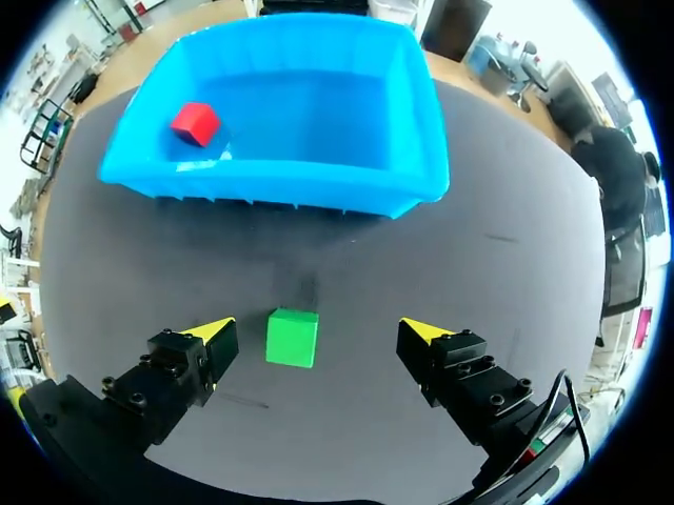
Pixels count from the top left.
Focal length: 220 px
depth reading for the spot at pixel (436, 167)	9.3 cm
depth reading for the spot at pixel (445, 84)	17.9 cm
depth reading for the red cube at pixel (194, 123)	14.0 cm
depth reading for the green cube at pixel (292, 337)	12.2 cm
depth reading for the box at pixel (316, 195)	12.9 cm
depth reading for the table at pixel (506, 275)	15.4 cm
